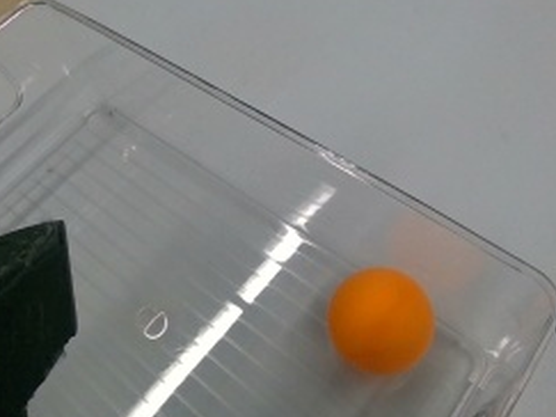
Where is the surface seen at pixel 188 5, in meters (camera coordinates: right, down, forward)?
(-0.062, -0.140, 0.341)

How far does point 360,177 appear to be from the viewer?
25.8cm

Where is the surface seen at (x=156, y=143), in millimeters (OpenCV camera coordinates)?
(-70, -37, 284)

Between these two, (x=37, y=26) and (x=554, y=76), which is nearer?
(x=37, y=26)

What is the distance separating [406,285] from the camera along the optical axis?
18.5cm

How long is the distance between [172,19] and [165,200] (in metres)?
0.144

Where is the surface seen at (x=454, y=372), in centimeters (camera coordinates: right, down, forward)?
(7.3, 6.8, 20.6)

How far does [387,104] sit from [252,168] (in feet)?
0.275

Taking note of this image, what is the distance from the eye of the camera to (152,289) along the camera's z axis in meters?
0.240

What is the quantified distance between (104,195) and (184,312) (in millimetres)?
85

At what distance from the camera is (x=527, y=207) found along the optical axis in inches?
9.37

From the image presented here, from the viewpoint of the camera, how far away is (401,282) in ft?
0.608

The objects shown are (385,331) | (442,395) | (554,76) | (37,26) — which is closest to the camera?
(385,331)

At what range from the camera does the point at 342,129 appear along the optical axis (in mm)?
274

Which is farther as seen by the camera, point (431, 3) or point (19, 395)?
point (431, 3)

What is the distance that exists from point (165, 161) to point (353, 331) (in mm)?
149

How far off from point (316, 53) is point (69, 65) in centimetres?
16.4

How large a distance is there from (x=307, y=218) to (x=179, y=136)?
0.093 m

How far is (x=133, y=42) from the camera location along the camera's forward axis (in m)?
0.325

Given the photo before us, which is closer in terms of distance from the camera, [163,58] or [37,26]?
[37,26]

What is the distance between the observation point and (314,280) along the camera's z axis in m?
0.232

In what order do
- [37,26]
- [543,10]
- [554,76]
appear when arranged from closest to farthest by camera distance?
[37,26] < [554,76] < [543,10]

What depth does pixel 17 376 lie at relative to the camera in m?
0.070
